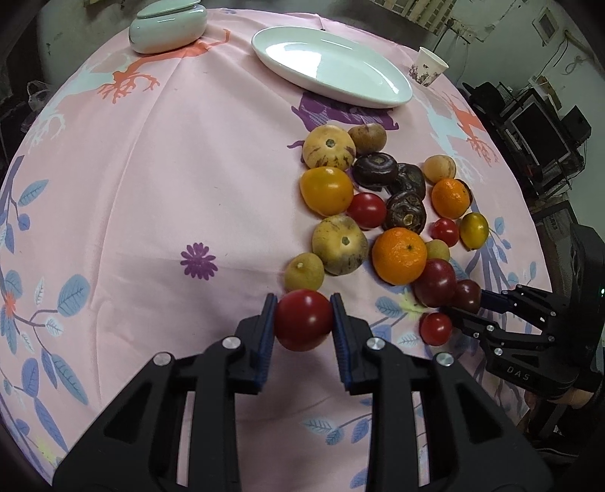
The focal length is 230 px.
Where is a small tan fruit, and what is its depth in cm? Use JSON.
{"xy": [304, 271], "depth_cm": 14.3}
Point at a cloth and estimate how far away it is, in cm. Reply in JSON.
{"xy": [150, 189], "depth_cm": 15.3}
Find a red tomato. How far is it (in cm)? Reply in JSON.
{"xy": [304, 320], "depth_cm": 10.3}
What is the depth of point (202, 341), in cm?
12.8
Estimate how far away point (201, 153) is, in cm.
17.7
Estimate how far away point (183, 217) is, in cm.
15.4
